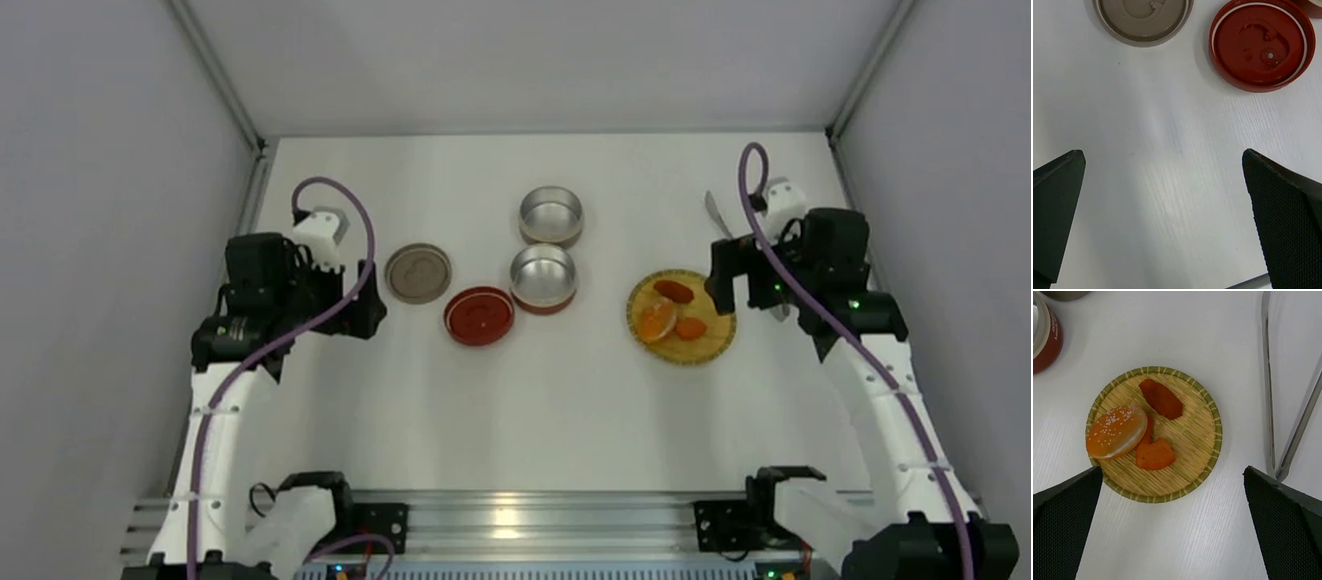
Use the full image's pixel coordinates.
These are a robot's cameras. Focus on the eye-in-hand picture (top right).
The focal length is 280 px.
1. How far must I translate sideways so my jaws align with the red lid located at [1262, 41]? Report lengths in centimeters.
11.8 to the right
2. How far does the arm still need to advance before the fingertips are even with the red lid located at [1262, 41]? Report lengths in centimeters. Just the number.
19.6
